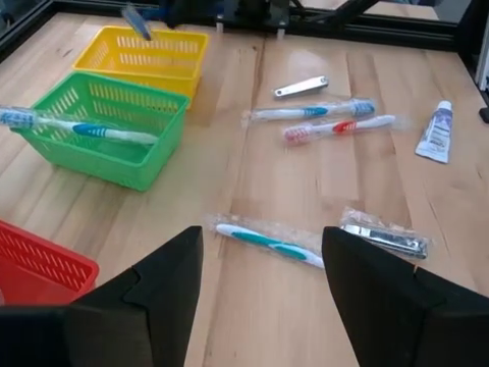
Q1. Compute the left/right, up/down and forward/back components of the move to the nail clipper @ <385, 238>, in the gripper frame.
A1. right 13.3cm, down 9.8cm and forward 18.3cm

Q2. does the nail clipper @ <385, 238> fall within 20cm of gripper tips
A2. no

